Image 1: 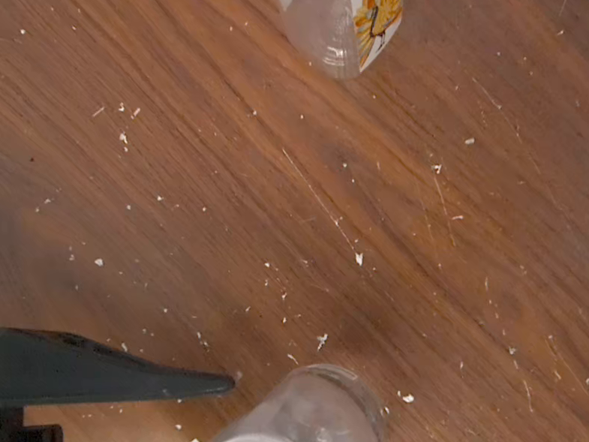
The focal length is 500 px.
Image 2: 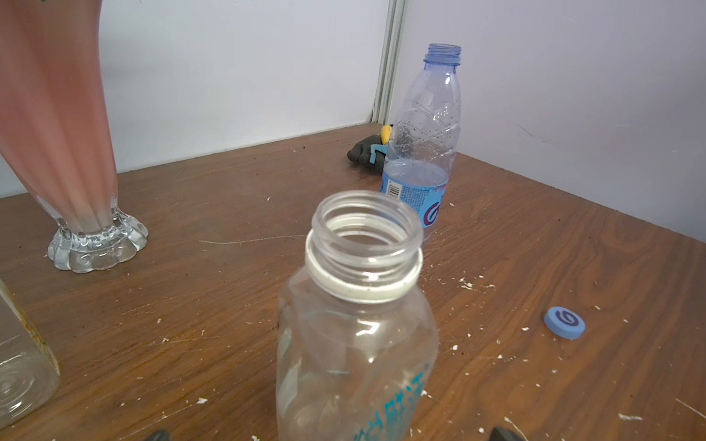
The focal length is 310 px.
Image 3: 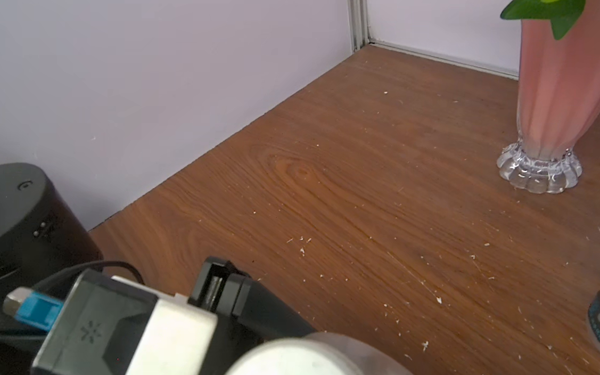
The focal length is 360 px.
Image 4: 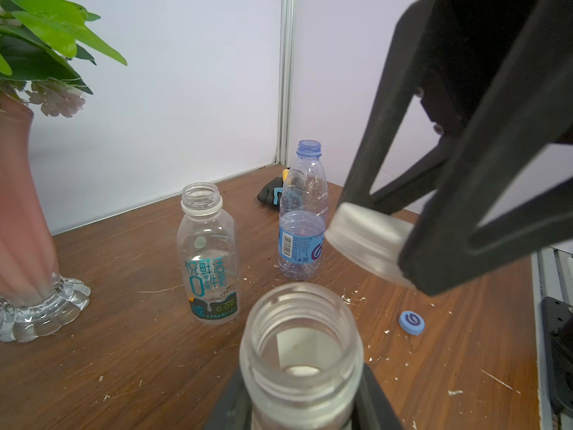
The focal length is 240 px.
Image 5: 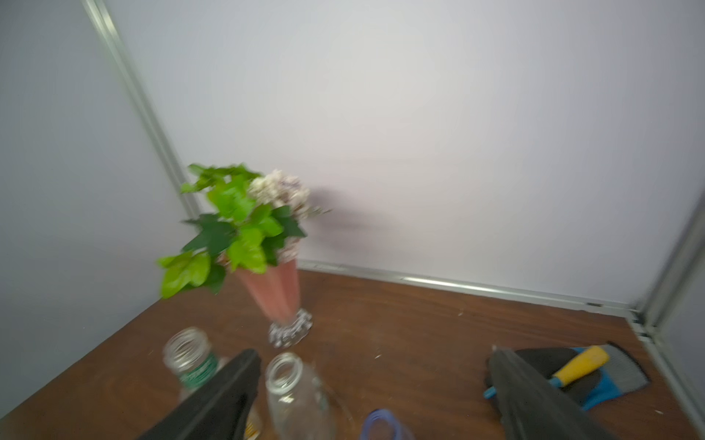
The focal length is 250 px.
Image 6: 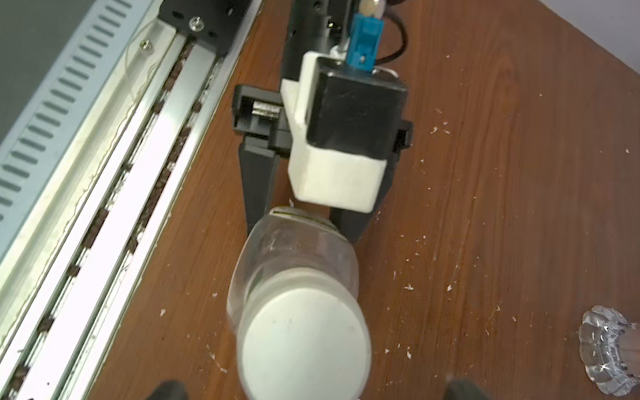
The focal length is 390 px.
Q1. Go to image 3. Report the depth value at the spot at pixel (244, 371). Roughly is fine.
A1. The distance between the lens and the spot at pixel (244, 371) is 8 centimeters.

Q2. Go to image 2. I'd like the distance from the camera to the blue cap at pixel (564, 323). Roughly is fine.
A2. The blue cap at pixel (564, 323) appears at a camera distance of 31 centimeters.

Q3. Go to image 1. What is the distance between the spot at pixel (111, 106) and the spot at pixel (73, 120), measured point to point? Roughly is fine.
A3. The distance from the spot at pixel (111, 106) to the spot at pixel (73, 120) is 3 centimeters.

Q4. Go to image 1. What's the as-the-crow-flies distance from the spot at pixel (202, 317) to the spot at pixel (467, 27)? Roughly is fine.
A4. As the crow flies, the spot at pixel (202, 317) to the spot at pixel (467, 27) is 23 centimeters.

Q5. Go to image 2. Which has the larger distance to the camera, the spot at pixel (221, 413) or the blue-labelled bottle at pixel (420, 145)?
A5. Of the spot at pixel (221, 413) and the blue-labelled bottle at pixel (420, 145), the one with the larger depth is the blue-labelled bottle at pixel (420, 145).

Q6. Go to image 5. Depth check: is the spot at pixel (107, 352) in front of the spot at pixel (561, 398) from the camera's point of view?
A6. no

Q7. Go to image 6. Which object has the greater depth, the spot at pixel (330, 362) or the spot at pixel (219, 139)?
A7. Comparing the spot at pixel (330, 362) with the spot at pixel (219, 139), the object at greater depth is the spot at pixel (219, 139).

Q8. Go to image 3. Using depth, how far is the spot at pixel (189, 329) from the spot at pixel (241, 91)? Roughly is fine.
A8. The segment joining the spot at pixel (189, 329) and the spot at pixel (241, 91) has a length of 62 centimeters.

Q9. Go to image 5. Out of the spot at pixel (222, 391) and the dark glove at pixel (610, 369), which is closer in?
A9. Between the dark glove at pixel (610, 369) and the spot at pixel (222, 391), the nearer to the camera turns out to be the spot at pixel (222, 391).

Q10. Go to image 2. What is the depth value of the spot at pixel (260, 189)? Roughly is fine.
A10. The camera sees the spot at pixel (260, 189) at a depth of 47 centimeters.

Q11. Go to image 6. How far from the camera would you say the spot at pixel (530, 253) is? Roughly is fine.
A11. Measured from the camera, the spot at pixel (530, 253) is 50 centimeters away.

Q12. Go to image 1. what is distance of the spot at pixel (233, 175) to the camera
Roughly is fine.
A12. Relative to the camera, the spot at pixel (233, 175) sits at a depth of 32 centimeters.

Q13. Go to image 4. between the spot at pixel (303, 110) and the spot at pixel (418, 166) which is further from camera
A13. Of the spot at pixel (303, 110) and the spot at pixel (418, 166), the one sitting further away is the spot at pixel (303, 110).

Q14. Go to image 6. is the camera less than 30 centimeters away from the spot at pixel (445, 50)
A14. no

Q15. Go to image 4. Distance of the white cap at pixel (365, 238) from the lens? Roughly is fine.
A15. The depth of the white cap at pixel (365, 238) is 8 centimeters.

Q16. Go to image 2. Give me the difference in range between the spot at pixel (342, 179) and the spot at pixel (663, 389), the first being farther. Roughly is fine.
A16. Taking the spot at pixel (663, 389) as the reference, the spot at pixel (342, 179) is farther away by 27 centimeters.

